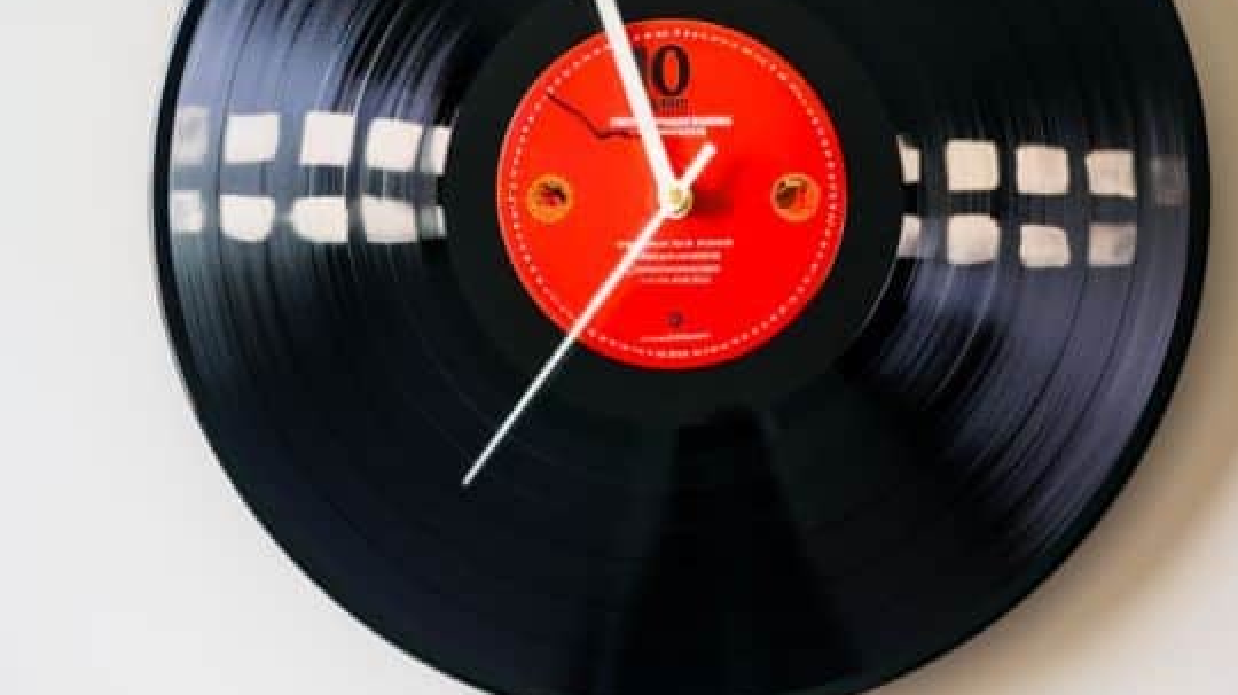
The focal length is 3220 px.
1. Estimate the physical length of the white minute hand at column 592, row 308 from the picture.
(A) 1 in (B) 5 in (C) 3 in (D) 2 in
B
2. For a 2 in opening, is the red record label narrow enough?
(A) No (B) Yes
A
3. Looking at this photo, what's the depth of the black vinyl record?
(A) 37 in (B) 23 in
A
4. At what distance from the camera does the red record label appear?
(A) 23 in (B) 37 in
B
